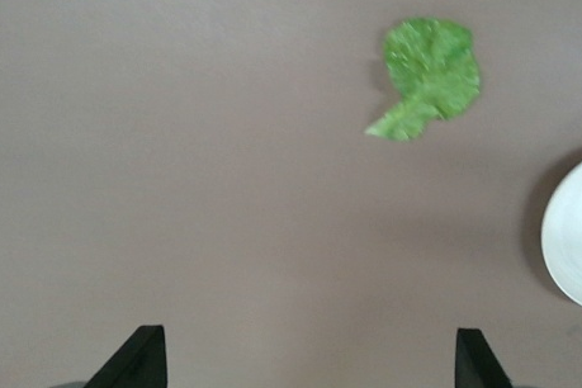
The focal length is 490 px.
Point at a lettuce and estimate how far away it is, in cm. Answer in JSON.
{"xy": [429, 76], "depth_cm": 59.8}
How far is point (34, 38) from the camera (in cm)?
60.8
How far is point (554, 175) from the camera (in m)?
0.630
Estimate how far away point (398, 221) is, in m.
0.646
